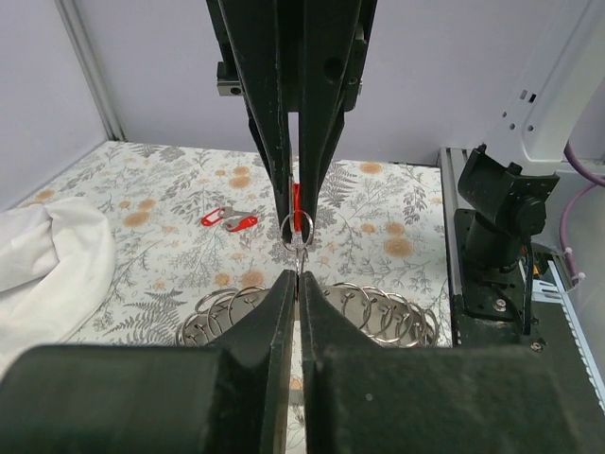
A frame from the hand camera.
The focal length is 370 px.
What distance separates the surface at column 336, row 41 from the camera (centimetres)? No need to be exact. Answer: The depth is 14 cm.
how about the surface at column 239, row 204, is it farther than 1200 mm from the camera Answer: No.
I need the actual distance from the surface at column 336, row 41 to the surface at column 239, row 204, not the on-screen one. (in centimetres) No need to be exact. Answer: It's about 48 cm.
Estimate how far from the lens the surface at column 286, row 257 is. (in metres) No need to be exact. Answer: Approximately 0.50 m.
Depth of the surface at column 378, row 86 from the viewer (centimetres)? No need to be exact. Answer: Somewhere near 68 cm.
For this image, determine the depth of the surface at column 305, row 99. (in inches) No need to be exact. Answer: About 6 in from the camera.
